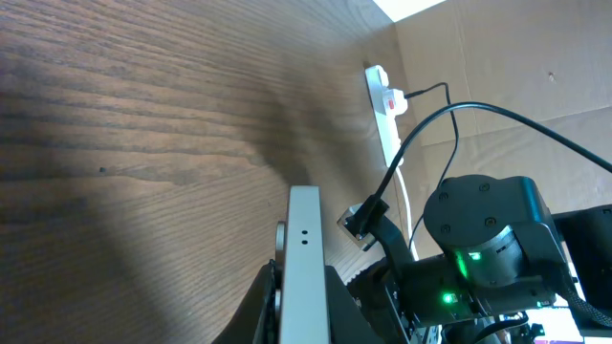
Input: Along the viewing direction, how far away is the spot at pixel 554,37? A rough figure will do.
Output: around 820 mm
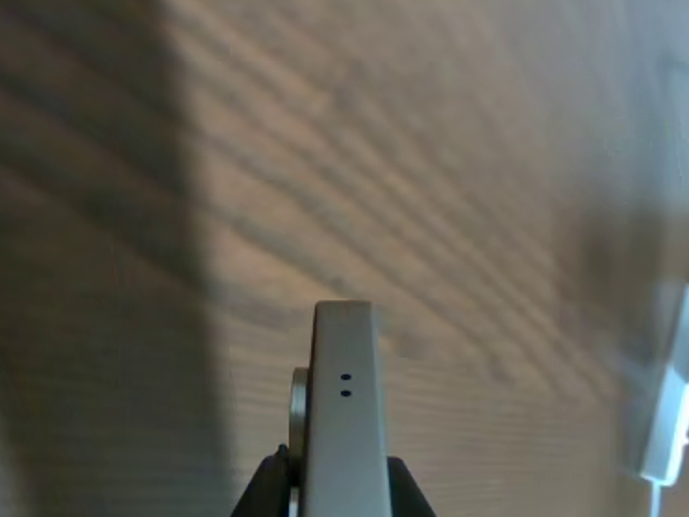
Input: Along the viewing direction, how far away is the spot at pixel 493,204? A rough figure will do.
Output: around 268 mm
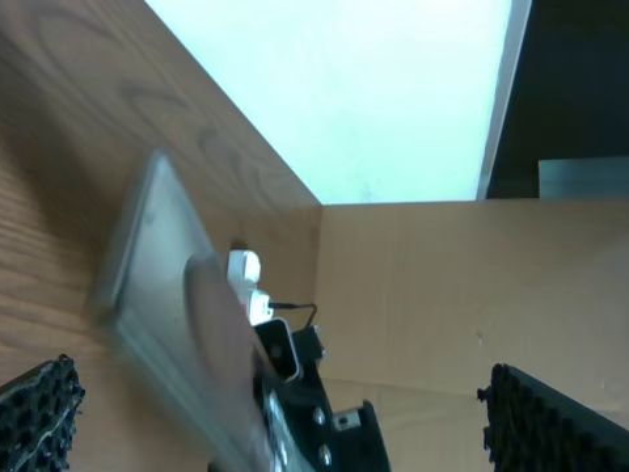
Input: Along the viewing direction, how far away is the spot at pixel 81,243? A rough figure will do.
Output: around 360 mm
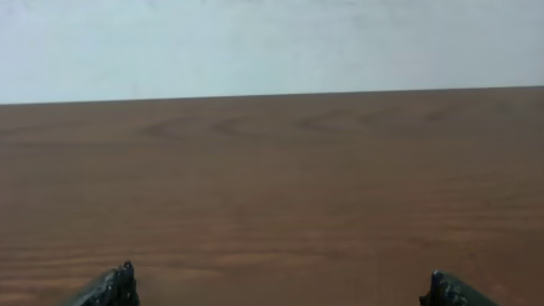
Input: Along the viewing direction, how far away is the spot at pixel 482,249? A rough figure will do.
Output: around 354 mm
